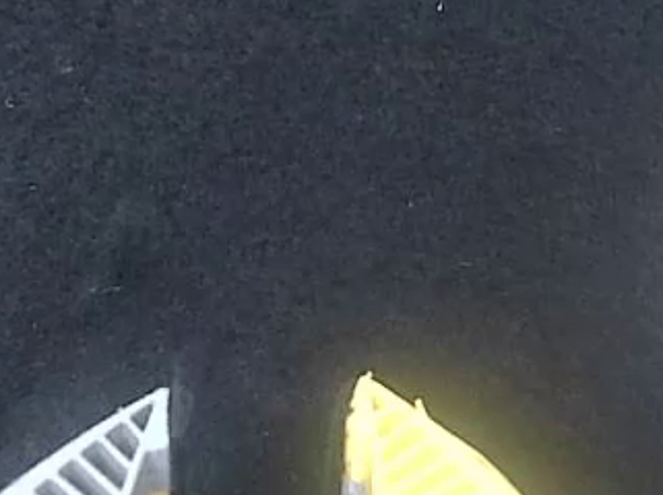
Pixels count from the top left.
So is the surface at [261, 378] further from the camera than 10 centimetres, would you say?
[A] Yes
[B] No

A

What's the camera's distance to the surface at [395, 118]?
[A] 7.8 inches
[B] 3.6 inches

A

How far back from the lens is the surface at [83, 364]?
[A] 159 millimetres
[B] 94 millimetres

A

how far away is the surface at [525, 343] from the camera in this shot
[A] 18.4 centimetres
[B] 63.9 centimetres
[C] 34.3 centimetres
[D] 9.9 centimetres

A

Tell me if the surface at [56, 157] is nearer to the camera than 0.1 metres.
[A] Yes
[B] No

B

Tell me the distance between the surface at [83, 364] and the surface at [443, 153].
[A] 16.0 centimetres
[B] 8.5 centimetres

B

